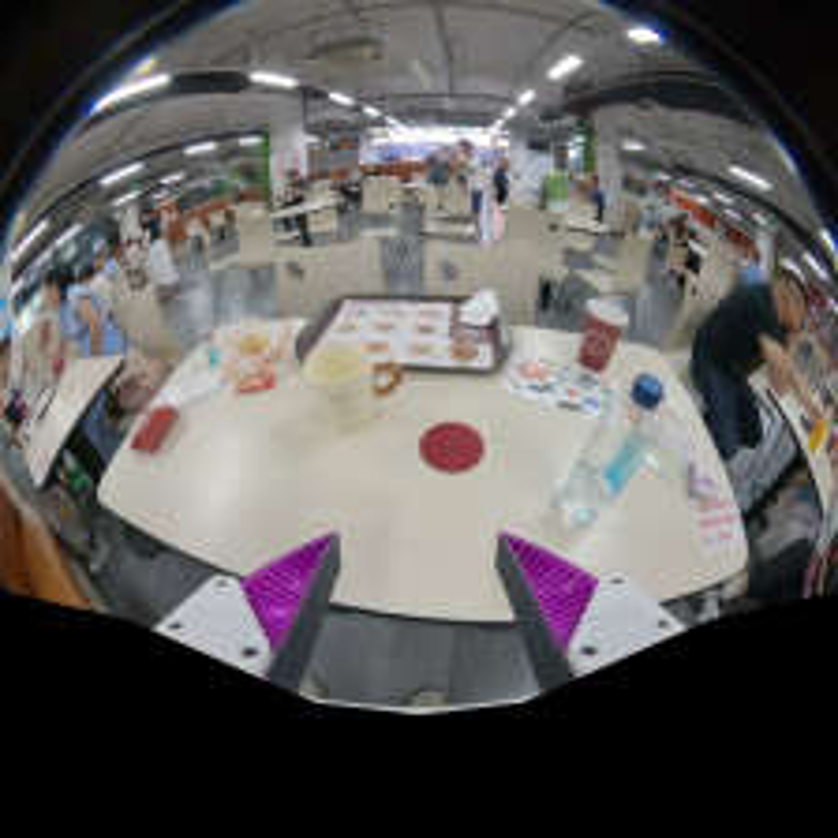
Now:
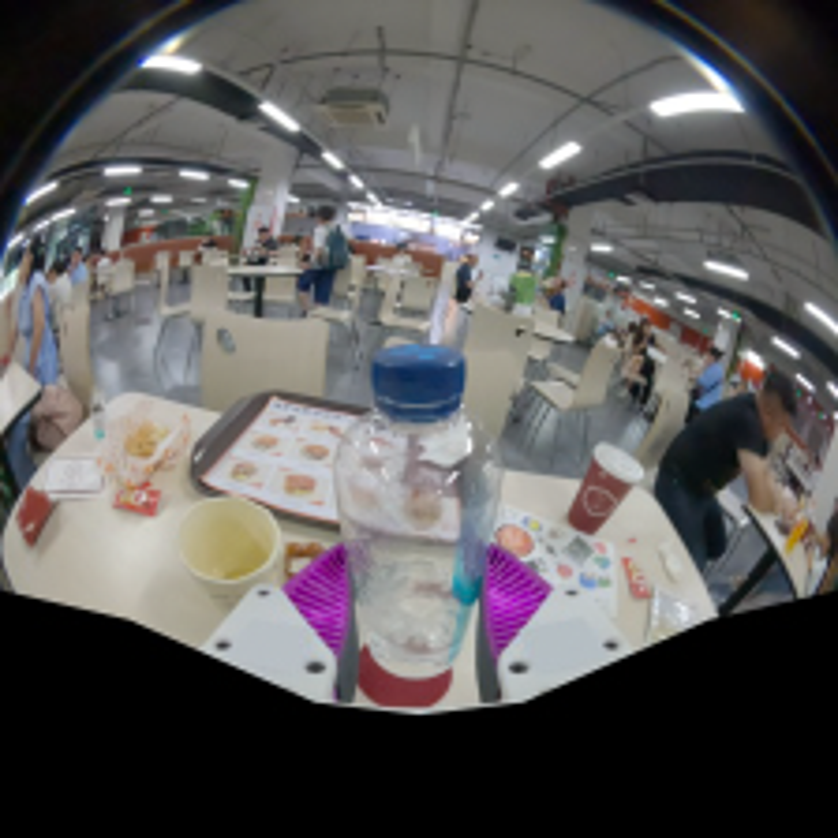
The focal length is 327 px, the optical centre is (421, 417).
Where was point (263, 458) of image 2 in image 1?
[347, 336]
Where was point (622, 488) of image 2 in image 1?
[612, 331]
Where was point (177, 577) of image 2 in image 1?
[297, 417]
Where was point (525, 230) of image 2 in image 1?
[555, 131]
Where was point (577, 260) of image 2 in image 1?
[611, 157]
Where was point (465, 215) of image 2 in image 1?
[491, 122]
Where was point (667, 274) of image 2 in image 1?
[701, 174]
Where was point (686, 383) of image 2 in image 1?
[728, 278]
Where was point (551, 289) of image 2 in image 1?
[589, 185]
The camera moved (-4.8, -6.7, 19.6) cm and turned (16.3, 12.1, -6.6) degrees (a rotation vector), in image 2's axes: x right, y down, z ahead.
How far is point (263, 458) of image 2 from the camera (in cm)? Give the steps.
In image 1: (347, 336)
Lens distortion: too large to triangulate
Depth ≈ 44.0 cm
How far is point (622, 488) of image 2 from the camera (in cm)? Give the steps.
In image 1: (612, 331)
Lens distortion: too large to triangulate
Depth ≈ 38.7 cm
